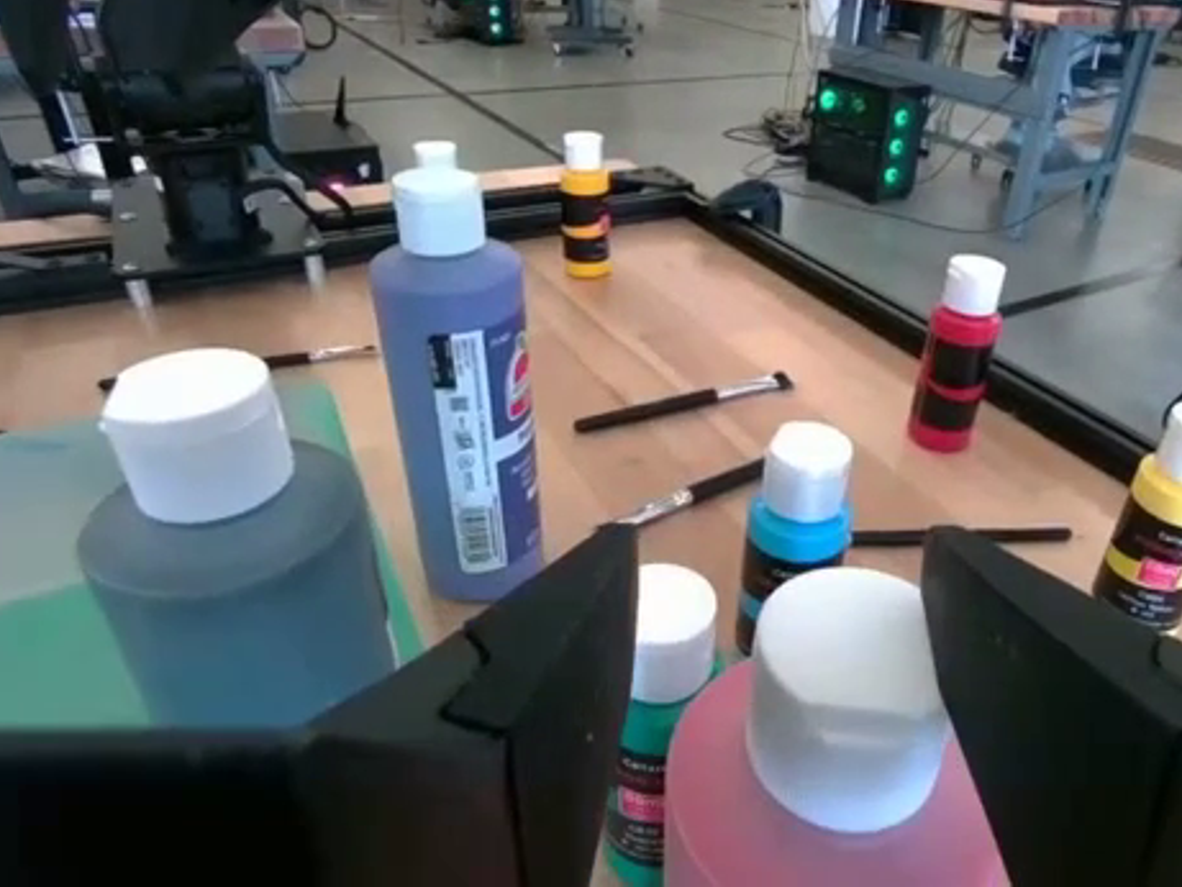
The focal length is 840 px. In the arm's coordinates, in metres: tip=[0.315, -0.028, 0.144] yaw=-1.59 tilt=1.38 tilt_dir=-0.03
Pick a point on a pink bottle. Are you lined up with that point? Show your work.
Pink bottle: at (821, 795)
Spot straight below the gripper: (788, 598)
Offset right in the picture ≈ 0.004 m
Offset up in the picture ≈ -0.018 m
Picture right, in the arm's axes = (cos(yaw), sin(yaw)) = (cos(-1.59), sin(-1.59)) = (-0.019, -1.000)
Picture up, in the arm's axes = (-sin(yaw), cos(yaw)) = (1.000, -0.019)
Move = offset right × picture right + offset up × picture up = 0.004 × (-0.019, -1.000) + (-0.018) × (1.000, -0.019) = (-0.018, -0.004) m
New position = tip + move = (0.315, -0.028) + (-0.018, -0.004) = (0.297, -0.032) m
Distance to move = √((-0.018)² + (-0.004)²) = 0.018 m
Lined up (within 0.02 m)? 0.018 < 0.02, so yes
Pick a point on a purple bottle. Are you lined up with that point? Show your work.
Purple bottle: at (449, 308)
Spot straight below the gripper: (788, 598)
Offset right in the picture ≈ -0.091 m
Offset up in the picture ≈ 0.157 m
Picture right, in the arm's axes = (cos(yaw), sin(yaw)) = (cos(-1.59), sin(-1.59)) = (-0.019, -1.000)
Picture up, in the arm's axes = (-sin(yaw), cos(yaw)) = (1.000, -0.019)
Move = offset right × picture right + offset up × picture up = -0.091 × (-0.019, -1.000) + 0.157 × (1.000, -0.019) = (0.159, 0.088) m
New position = tip + move = (0.315, -0.028) + (0.159, 0.088) = (0.474, 0.060) m
Distance to move = √(0.159² + 0.088²) = 0.182 m
Lined up (within 0.02 m)? 0.182 ≥ 0.02, so no
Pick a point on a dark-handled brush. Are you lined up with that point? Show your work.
Dark-handled brush: at (690, 401)
Spot straight below the gripper: (788, 598)
Offset right in the picture ≈ -0.017 m
Offset up in the picture ≈ 0.316 m
Picture right, in the arm's axes = (cos(yaw), sin(yaw)) = (cos(-1.59), sin(-1.59)) = (-0.019, -1.000)
Picture up, in the arm's axes = (-sin(yaw), cos(yaw)) = (1.000, -0.019)
Move = offset right × picture right + offset up × picture up = -0.017 × (-0.019, -1.000) + 0.316 × (1.000, -0.019) = (0.316, 0.011) m
New position = tip + move = (0.315, -0.028) + (0.316, 0.011) = (0.631, -0.017) m
Distance to move = √(0.316² + 0.011²) = 0.316 m
Lined up (within 0.02 m)? 0.316 ≥ 0.02, so no
